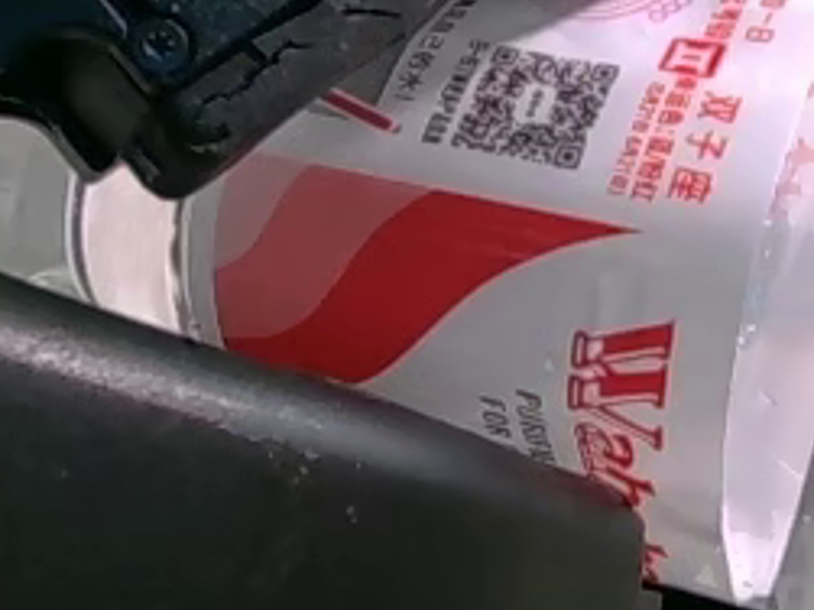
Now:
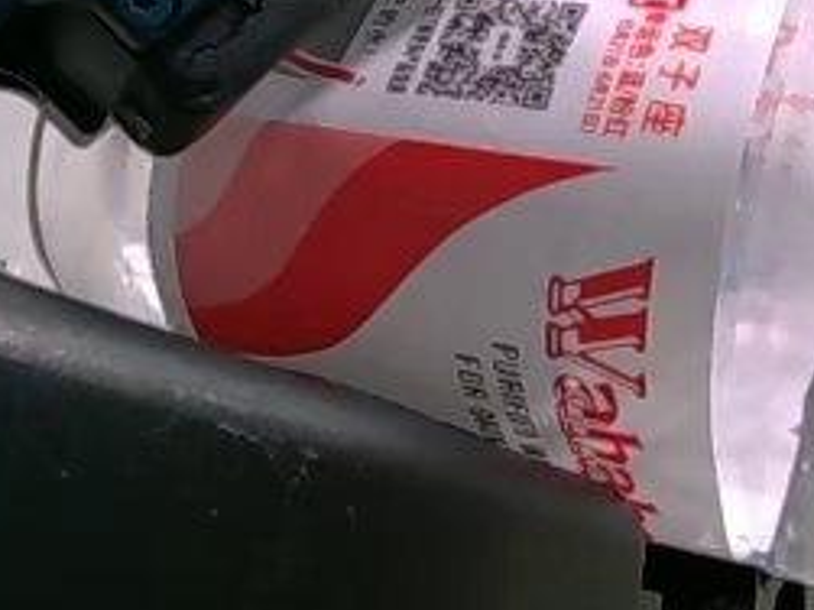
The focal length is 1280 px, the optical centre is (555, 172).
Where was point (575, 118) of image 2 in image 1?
moved
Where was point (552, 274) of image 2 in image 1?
moved
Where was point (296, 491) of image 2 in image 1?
on the gripper
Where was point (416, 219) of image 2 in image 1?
moved
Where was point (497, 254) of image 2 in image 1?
moved
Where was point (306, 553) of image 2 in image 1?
on the gripper
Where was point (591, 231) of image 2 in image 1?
moved
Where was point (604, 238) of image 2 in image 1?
moved
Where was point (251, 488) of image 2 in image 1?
on the gripper
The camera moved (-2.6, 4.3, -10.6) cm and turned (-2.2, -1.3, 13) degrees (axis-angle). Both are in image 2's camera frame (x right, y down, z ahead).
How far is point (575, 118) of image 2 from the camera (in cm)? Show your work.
Same point in image 1: it moved, so can't triangulate
Estimated depth ≈ 8.7 cm
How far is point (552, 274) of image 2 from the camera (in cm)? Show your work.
Same point in image 1: it moved, so can't triangulate
Estimated depth ≈ 8.8 cm
